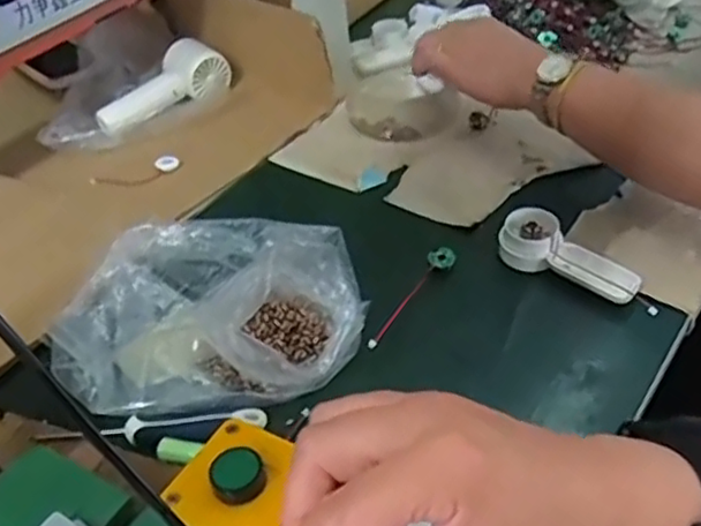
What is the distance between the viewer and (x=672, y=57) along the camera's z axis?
808 mm

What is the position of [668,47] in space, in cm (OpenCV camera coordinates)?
(35.5, -24.0, 82.4)

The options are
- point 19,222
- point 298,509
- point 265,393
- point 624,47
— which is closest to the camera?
point 298,509

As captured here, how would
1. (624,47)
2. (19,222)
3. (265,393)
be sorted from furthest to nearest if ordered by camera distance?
(624,47) > (19,222) > (265,393)

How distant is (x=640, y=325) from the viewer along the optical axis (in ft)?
1.693

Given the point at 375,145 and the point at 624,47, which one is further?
the point at 624,47

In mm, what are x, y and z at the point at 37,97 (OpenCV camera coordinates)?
(-355, -187, 835)

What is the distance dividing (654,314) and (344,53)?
1.336ft

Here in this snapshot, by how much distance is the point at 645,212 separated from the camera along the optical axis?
0.606 metres

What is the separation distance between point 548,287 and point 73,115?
1.744 ft

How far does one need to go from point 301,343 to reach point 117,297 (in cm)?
13.9

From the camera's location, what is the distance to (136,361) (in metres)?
0.526

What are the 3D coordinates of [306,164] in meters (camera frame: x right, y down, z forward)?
(-0.042, -0.094, 0.703)

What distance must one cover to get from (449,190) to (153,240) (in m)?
0.257

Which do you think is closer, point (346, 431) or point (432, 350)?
point (346, 431)

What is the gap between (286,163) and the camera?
0.707 metres

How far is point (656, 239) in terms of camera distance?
585mm

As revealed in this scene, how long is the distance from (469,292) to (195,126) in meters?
0.378

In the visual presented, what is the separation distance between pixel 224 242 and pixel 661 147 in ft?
1.064

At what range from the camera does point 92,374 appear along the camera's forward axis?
48.8cm

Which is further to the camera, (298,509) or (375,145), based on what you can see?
(375,145)

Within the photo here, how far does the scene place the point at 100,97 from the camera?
801 mm

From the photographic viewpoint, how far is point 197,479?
0.394m
